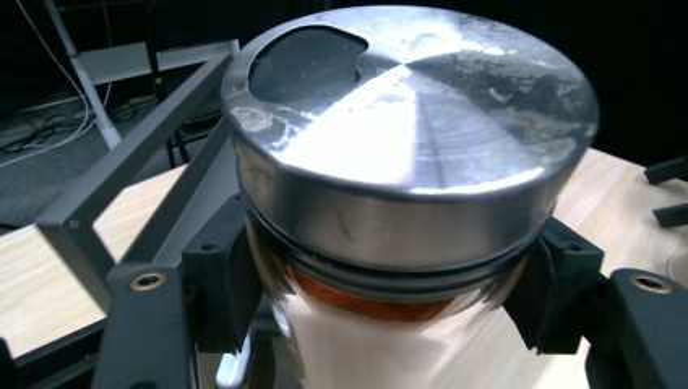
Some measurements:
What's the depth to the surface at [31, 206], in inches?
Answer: 61.1 in
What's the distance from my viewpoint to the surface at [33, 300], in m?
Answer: 0.304 m
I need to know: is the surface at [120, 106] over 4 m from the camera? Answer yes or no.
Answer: no
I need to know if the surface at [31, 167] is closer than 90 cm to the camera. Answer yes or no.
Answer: no
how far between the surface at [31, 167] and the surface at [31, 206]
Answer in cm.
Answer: 37.6 cm
